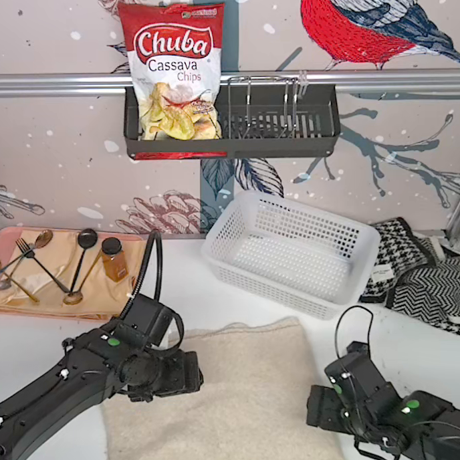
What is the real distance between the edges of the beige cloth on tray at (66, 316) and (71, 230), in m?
0.239
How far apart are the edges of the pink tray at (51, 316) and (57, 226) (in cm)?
24.7
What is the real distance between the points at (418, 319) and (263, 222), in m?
0.420
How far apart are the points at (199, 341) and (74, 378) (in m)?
0.480
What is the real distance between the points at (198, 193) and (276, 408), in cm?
55.9
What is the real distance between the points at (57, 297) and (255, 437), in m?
0.537
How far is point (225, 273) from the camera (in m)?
1.079
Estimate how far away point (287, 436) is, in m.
0.882
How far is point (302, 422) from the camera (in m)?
0.896
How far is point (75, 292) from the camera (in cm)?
111.6
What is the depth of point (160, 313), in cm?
69.9
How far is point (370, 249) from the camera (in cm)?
107.9
